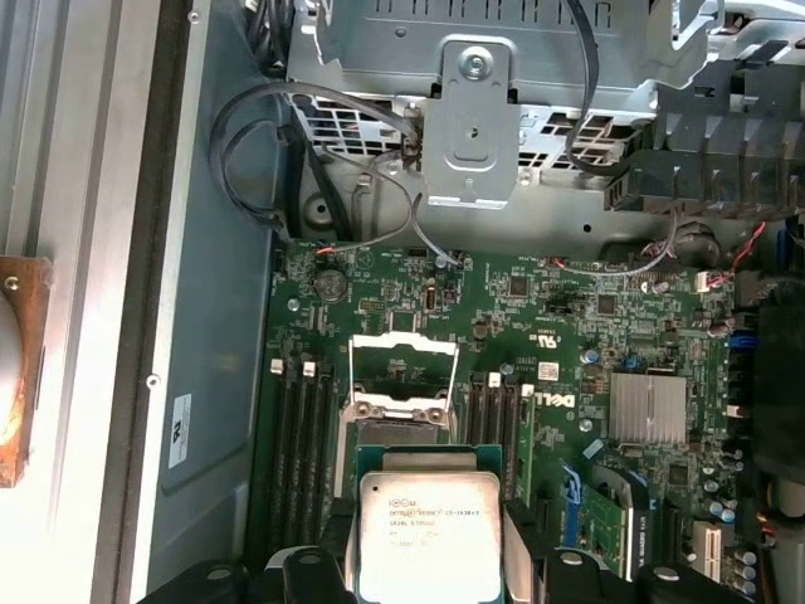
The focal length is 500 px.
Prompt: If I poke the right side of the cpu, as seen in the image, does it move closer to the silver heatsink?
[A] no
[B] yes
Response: A

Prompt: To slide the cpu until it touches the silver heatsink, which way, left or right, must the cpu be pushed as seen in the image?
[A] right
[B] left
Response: A

